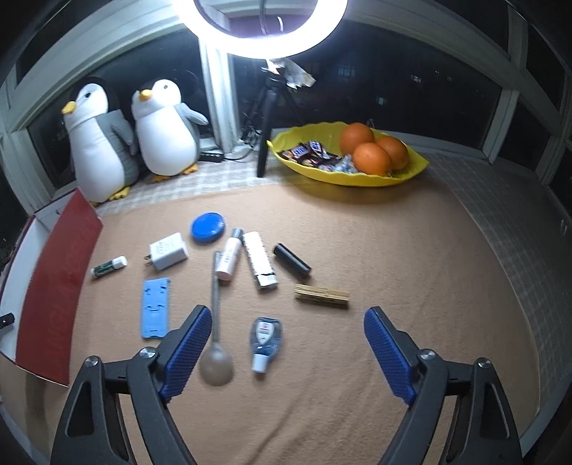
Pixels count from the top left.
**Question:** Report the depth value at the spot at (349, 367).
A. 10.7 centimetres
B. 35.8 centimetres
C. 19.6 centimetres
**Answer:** C. 19.6 centimetres

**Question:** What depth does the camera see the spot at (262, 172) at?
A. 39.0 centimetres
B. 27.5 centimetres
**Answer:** A. 39.0 centimetres

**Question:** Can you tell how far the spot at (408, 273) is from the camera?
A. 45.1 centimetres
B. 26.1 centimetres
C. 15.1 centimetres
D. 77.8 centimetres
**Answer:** B. 26.1 centimetres

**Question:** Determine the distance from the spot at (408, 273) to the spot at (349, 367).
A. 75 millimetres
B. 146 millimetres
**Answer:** B. 146 millimetres

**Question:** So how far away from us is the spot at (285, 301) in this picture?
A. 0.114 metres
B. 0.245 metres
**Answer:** B. 0.245 metres

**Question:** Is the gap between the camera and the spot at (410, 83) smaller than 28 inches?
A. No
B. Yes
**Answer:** B. Yes

